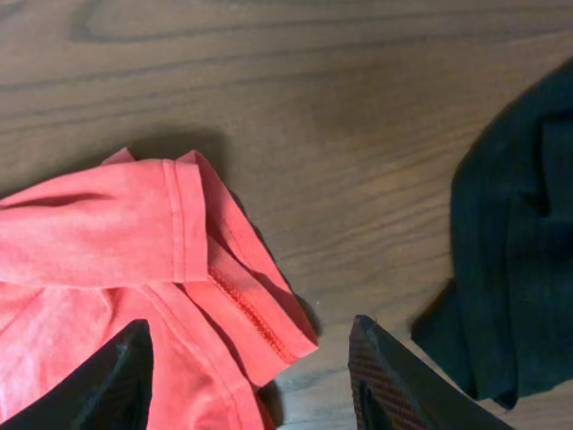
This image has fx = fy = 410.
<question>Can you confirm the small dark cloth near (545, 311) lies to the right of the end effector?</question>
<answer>yes</answer>
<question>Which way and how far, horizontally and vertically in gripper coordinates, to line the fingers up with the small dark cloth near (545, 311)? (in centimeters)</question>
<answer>14.6 right; 6.2 down</answer>
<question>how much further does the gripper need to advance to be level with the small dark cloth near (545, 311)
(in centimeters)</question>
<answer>8.9</answer>
